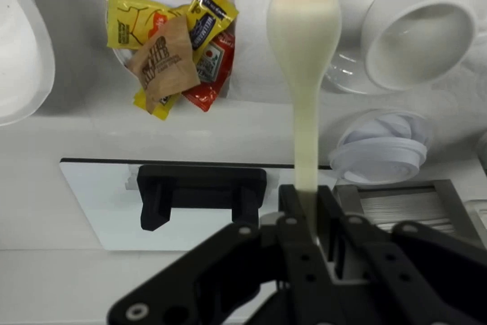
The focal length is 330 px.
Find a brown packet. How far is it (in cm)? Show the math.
Location: (161, 63)
Endpoints: (153, 35), (179, 92)
Size in the image = sqrt((179 - 153)^2 + (92 - 35)^2) = 63 px
Physical size: about 4.2 cm
Distance from the camera = focal length * physical size / size in the image = 330 * 4.2 / 63 = 22.0 cm
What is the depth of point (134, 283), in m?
0.471
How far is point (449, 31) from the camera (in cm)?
19.4
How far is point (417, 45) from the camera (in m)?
0.208
